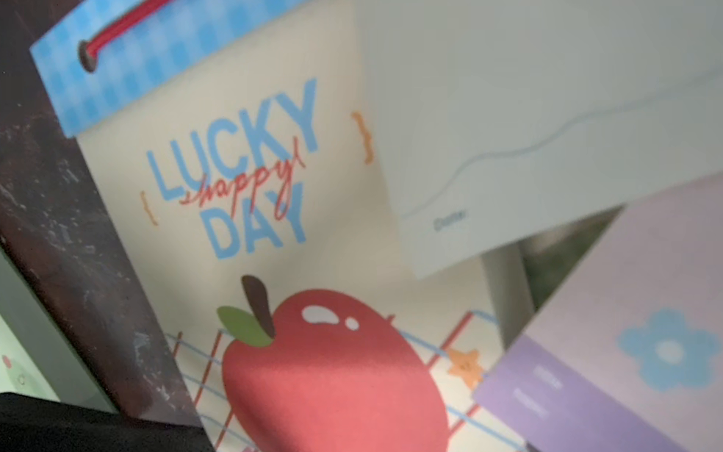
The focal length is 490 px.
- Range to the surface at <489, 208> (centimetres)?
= 7.6
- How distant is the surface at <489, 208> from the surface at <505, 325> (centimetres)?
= 2.1
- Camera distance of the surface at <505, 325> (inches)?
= 3.3
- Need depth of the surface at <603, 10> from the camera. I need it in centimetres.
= 6.6
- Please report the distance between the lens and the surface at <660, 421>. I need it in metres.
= 0.079
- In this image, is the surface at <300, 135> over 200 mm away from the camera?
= no
